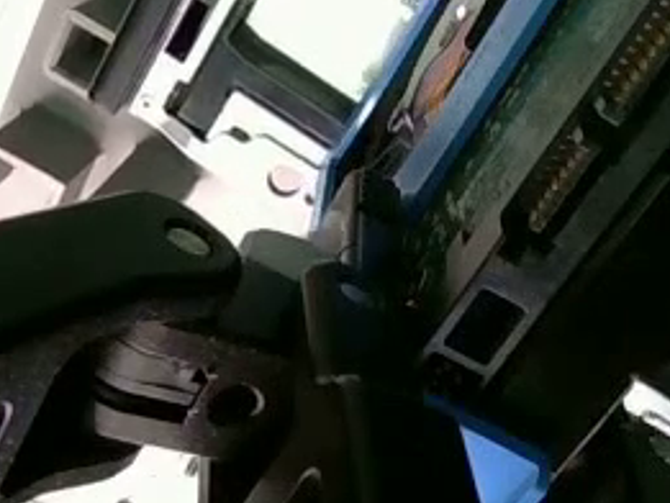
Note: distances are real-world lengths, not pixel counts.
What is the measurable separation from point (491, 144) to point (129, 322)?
0.053m

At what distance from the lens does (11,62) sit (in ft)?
1.530

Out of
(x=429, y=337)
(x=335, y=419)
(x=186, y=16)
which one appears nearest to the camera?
(x=335, y=419)

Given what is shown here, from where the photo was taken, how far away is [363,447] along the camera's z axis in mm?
89

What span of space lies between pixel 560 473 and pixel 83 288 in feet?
0.210

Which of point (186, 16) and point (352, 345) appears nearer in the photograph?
point (352, 345)

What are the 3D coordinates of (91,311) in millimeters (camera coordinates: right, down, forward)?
(-23, 6, 96)

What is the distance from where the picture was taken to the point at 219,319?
111 millimetres

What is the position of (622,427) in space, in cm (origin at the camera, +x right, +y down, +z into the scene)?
(3.6, 2.2, 12.5)

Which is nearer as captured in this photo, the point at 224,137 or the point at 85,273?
the point at 85,273

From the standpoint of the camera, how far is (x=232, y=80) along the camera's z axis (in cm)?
27.5

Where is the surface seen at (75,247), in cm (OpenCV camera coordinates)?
(-2.5, 0.0, 10.1)

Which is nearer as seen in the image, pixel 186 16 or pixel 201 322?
pixel 201 322

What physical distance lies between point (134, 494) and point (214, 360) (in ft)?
1.581

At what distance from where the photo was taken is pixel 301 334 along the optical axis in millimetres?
111

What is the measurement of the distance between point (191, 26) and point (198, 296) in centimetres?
17.7

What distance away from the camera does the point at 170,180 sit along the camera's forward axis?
44.9 centimetres

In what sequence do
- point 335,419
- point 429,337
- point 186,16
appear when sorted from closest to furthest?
point 335,419, point 429,337, point 186,16

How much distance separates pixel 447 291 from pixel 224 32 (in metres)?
0.171

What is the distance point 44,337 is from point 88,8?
1.110 ft

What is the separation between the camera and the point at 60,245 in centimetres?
10.1

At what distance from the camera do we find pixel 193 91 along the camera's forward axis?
0.278 metres

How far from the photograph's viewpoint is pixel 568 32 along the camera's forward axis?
123 mm
